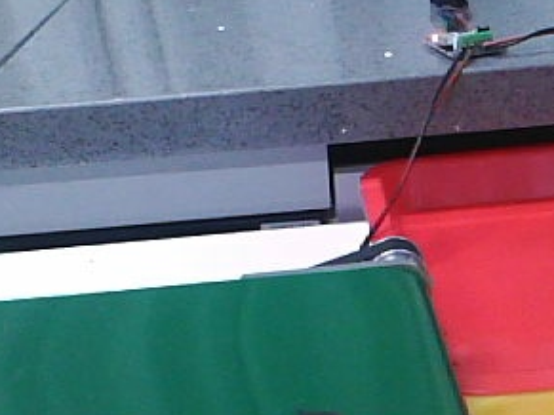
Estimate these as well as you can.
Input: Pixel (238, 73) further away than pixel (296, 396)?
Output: yes
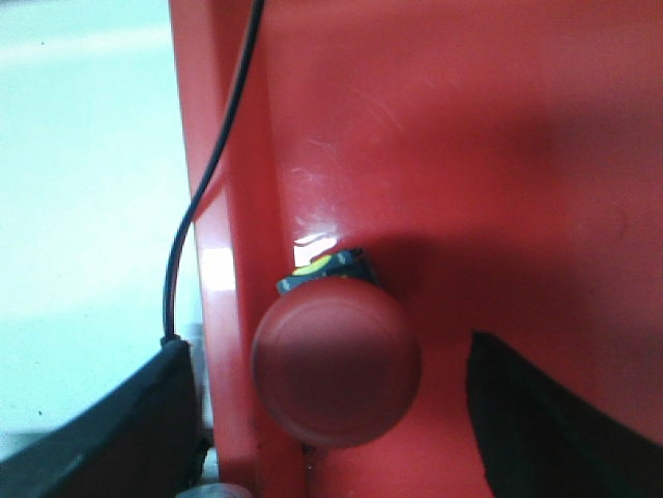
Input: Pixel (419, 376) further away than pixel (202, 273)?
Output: no
